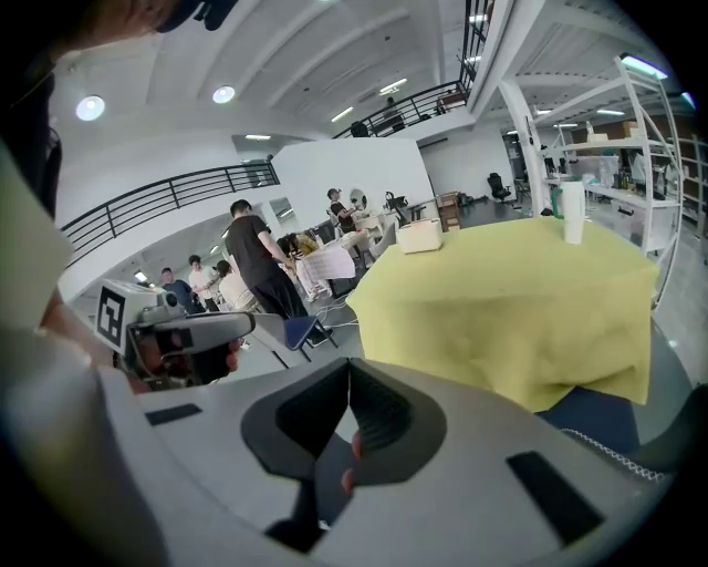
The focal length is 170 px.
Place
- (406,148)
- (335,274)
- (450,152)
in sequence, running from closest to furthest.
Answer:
(335,274)
(406,148)
(450,152)

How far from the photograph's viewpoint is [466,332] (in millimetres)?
429

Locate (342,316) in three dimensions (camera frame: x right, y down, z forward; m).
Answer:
(-0.118, 0.491, 2.029)

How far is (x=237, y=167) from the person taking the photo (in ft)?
12.01

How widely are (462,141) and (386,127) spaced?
2523 mm

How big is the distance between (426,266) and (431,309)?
0.790 feet

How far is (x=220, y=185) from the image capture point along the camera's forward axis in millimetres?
3424

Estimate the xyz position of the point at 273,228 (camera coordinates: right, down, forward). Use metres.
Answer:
(-2.362, -1.450, 4.681)

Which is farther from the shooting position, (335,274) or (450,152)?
(450,152)

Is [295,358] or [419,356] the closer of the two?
[419,356]

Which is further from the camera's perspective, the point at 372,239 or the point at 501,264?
the point at 372,239

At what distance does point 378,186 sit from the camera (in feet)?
11.77

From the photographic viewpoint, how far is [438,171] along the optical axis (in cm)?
476.4

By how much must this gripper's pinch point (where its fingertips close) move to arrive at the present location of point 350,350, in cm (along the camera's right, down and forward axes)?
(-0.9, 63.4, 136.6)

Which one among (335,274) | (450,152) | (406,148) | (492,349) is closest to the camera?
(492,349)

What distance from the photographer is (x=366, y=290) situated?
2.228ft

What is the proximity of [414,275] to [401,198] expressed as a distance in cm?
304.2

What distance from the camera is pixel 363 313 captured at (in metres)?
0.67

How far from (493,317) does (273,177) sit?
6.26m

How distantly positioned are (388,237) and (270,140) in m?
7.30

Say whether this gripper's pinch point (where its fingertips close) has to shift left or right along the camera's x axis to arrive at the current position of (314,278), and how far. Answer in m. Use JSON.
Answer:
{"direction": "left", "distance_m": 0.492}

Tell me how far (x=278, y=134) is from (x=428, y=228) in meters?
7.19

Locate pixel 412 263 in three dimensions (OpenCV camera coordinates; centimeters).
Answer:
(27.5, -6.2, 73.5)

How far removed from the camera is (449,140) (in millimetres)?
4041

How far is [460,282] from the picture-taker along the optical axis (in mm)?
468

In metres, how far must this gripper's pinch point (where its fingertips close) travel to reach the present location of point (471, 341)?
0.51

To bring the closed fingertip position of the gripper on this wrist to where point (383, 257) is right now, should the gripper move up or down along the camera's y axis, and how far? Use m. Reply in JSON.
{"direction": "up", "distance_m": 0.166}
